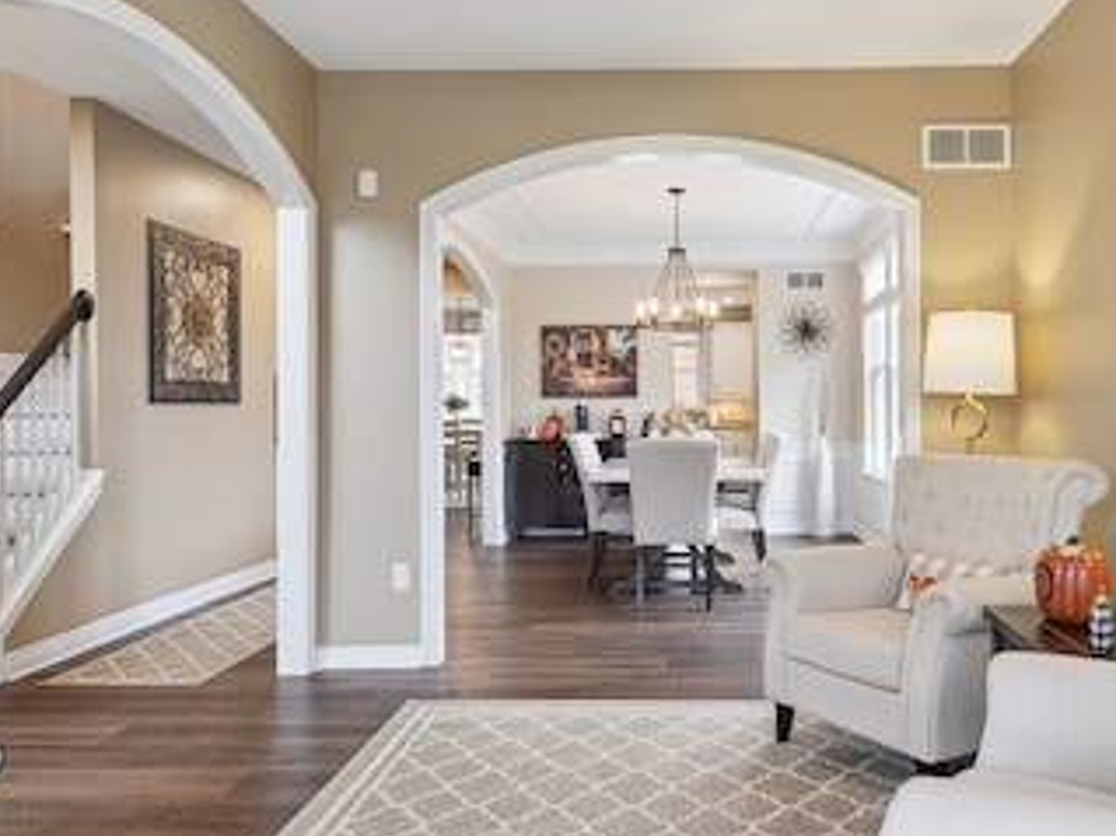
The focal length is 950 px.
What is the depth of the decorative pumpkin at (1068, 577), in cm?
249.2
